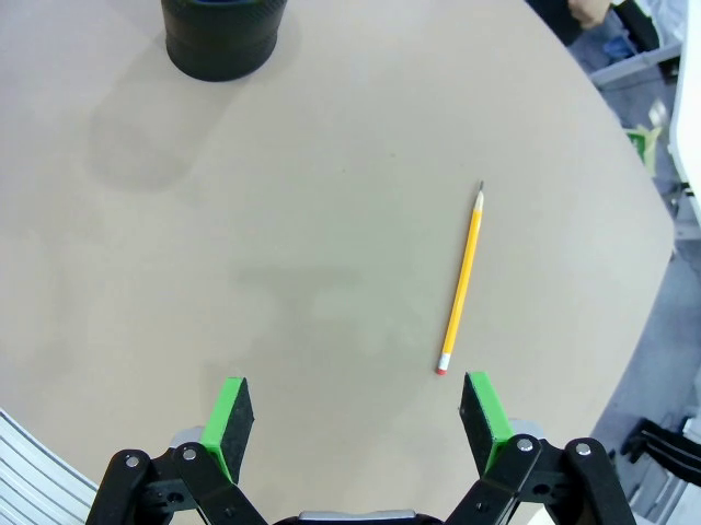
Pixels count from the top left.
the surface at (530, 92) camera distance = 331 millimeters
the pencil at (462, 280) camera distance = 305 millimeters
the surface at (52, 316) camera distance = 218 millimeters
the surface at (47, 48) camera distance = 201 millimeters
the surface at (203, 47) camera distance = 201 millimeters
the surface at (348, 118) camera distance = 277 millimeters
